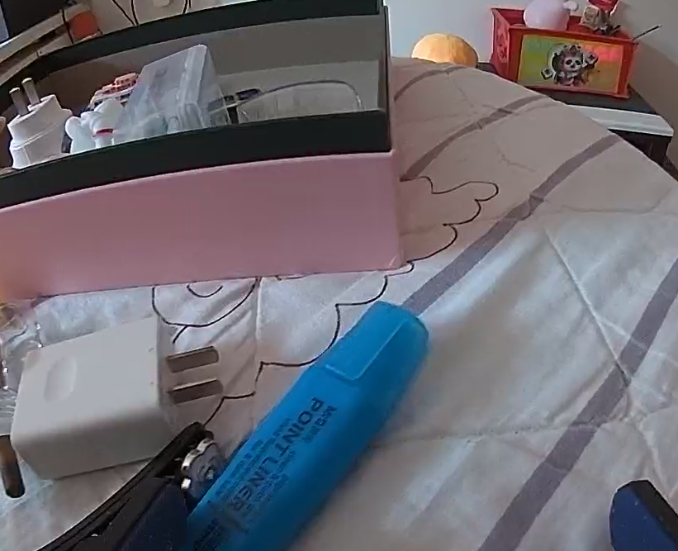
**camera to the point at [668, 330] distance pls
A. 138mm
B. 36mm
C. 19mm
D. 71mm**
A

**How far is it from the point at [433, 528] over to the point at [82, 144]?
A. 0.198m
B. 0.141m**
A

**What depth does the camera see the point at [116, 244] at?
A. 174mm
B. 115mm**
A

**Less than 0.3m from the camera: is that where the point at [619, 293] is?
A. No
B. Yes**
B

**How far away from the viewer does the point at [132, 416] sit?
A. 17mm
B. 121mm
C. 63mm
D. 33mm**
B

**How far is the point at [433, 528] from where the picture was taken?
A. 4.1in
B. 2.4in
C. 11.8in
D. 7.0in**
A

